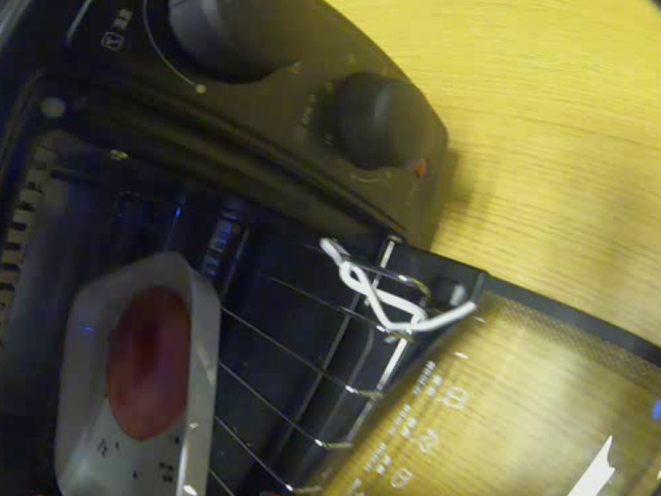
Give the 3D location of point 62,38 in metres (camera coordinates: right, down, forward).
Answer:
(-0.049, -0.056, 0.069)

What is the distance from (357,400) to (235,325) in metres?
0.077

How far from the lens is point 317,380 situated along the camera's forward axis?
159mm

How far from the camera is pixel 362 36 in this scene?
13.3 cm

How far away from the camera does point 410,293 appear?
0.141 metres

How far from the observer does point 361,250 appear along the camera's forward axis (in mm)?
160

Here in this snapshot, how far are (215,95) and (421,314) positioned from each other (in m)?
0.091

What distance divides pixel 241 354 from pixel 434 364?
8.9 cm

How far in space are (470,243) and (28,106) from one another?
176 millimetres

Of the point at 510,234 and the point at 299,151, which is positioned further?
the point at 510,234

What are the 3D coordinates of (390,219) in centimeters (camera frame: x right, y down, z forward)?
(2.3, -1.2, 16.2)

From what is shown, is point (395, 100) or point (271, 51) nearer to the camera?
point (271, 51)

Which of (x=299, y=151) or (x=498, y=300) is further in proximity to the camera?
(x=498, y=300)

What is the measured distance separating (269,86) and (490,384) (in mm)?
145

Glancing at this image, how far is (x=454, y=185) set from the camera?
0.675 ft

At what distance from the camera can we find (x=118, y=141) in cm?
8.7

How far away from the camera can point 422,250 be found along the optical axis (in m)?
0.155

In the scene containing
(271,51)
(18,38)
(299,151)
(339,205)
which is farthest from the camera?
(339,205)

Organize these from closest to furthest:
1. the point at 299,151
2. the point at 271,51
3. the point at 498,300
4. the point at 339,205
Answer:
the point at 271,51, the point at 299,151, the point at 339,205, the point at 498,300

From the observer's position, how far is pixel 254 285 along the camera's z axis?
7.71 inches

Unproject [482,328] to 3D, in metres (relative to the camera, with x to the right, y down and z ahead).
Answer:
(0.067, 0.034, 0.174)

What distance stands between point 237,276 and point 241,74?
0.127 meters

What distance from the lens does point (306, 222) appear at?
0.137 m
